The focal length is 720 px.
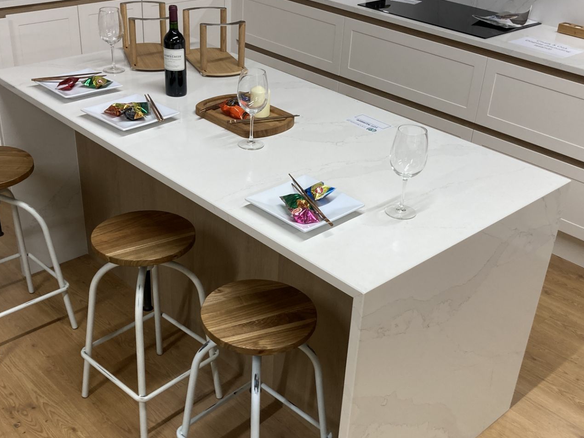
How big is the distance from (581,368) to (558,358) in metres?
0.10

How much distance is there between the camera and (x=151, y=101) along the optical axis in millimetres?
2535

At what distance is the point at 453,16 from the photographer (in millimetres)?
4113

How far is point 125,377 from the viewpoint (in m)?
2.71

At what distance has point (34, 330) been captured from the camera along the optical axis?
2932 mm

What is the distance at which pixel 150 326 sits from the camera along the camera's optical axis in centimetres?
302

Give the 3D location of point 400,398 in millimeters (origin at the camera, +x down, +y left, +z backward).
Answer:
(505, -304, -2001)

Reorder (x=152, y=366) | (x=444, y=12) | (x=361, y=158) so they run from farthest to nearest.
(x=444, y=12) > (x=152, y=366) > (x=361, y=158)

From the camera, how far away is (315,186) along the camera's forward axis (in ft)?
6.52

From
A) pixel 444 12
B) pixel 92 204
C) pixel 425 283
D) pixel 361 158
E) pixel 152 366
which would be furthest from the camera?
pixel 444 12

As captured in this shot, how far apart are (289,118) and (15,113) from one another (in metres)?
1.23

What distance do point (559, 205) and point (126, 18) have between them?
182cm

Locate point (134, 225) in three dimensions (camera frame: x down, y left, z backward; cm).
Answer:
(2, 53, -243)

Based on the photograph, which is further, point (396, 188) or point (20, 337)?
point (20, 337)

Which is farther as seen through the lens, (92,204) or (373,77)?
(373,77)

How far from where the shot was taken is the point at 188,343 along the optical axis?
2.91 metres

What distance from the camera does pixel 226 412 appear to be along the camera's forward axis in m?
2.57

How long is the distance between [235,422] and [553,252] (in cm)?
209

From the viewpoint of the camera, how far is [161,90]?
272cm

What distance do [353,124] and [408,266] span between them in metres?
0.93

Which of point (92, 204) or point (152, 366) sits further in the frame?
point (92, 204)

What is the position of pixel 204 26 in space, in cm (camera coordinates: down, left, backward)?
(-75, 34, -282)

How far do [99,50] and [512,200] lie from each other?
9.77 feet
